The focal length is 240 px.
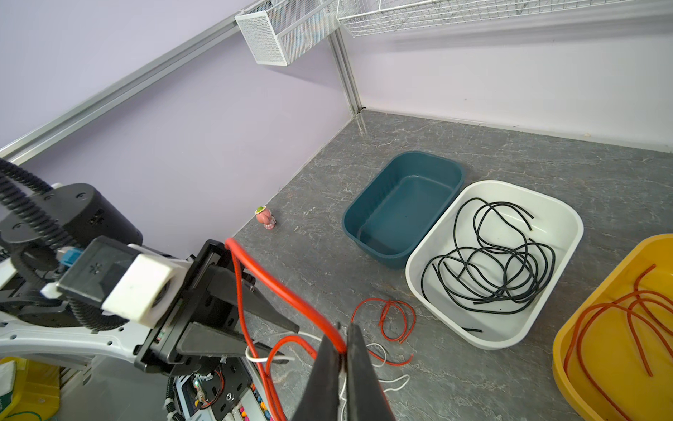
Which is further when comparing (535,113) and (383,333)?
(535,113)

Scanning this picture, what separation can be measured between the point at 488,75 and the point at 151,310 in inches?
27.95

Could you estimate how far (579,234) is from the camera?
0.316 m

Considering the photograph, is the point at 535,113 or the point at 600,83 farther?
the point at 535,113

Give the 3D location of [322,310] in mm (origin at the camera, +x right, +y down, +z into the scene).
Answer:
(-26, 175, 462)

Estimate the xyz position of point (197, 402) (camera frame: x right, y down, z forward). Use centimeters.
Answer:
(-24.5, 31.6, 44.2)

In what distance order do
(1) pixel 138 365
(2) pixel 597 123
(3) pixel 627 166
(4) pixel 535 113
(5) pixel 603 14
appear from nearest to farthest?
(1) pixel 138 365 → (5) pixel 603 14 → (3) pixel 627 166 → (2) pixel 597 123 → (4) pixel 535 113

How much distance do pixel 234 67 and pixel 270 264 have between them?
47.3 cm

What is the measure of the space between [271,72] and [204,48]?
0.180 m

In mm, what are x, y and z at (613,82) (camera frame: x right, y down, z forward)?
(503, -218, 417)

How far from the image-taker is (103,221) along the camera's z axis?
195 millimetres

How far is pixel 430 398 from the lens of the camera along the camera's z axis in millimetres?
329

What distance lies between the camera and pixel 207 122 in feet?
1.995

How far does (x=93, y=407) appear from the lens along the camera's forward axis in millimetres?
515

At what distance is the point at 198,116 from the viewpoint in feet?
1.940

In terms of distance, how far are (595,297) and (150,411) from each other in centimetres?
71.5

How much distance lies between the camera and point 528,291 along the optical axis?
1.131 ft

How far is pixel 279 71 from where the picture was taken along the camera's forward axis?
68.8cm

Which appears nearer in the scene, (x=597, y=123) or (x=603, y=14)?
(x=603, y=14)

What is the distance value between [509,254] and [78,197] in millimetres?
534

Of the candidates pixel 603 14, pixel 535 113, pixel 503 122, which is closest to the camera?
pixel 603 14

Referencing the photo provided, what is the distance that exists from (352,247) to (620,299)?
39.3cm

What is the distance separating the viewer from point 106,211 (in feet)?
0.653
